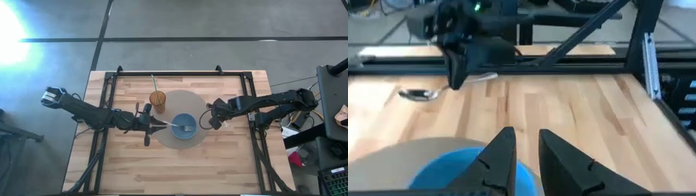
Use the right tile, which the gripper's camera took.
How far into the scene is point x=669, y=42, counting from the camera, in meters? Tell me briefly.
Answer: Along the camera's viewing axis, point x=669, y=42 is 2.822 meters out.
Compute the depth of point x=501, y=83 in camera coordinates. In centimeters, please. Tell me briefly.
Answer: The distance from the camera to point x=501, y=83 is 60.9 centimeters.
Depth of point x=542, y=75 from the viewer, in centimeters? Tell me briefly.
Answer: The camera sees point x=542, y=75 at a depth of 64.4 centimeters.
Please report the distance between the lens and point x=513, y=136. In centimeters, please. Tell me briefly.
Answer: Seen from the camera, point x=513, y=136 lies at a depth of 9.8 centimeters.
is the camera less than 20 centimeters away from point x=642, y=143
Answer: no
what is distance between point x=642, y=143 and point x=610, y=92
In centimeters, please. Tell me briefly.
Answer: The distance separating point x=642, y=143 and point x=610, y=92 is roughly 16.1 centimeters.
